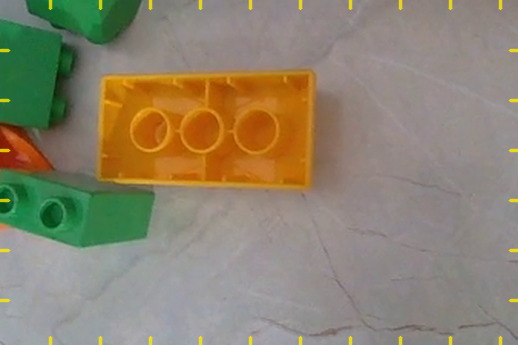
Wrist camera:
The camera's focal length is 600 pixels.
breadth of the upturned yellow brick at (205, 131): 31 mm
